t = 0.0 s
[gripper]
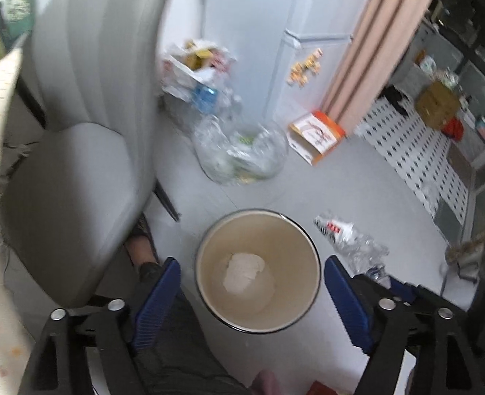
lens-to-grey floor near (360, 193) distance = 1.04 m
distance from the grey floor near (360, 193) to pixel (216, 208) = 0.73 m
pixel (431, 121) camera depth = 1.53 m
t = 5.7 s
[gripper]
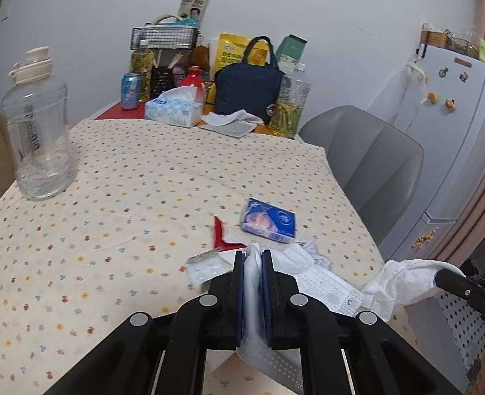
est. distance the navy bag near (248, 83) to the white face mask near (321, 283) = 0.64 m
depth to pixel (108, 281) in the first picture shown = 0.68 m
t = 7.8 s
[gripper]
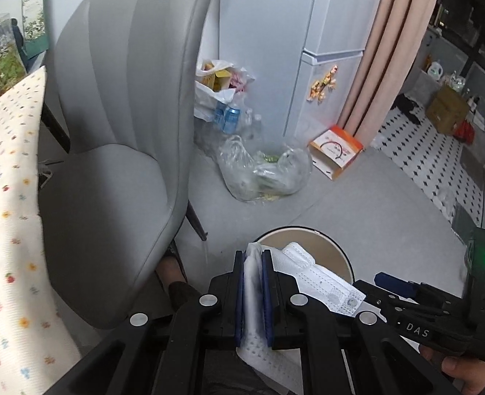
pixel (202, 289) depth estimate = 0.78 m
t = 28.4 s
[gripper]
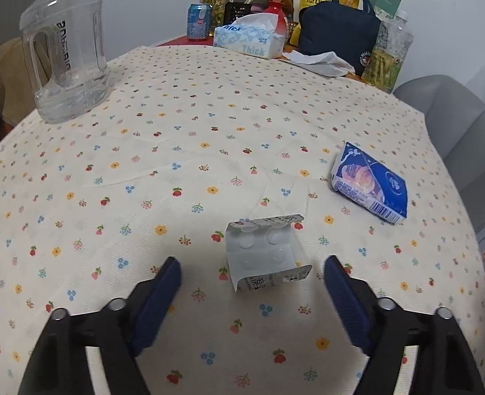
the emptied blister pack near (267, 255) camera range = 0.13 m
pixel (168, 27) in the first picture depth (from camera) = 0.76 m
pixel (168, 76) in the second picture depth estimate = 0.74 m
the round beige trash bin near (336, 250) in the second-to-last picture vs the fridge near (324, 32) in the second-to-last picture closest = the round beige trash bin
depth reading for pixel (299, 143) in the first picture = 1.07 m
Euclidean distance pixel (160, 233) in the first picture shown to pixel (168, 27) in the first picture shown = 0.90 m
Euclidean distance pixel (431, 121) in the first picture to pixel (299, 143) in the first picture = 1.72 m
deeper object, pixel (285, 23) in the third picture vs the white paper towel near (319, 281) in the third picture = pixel (285, 23) in the third picture
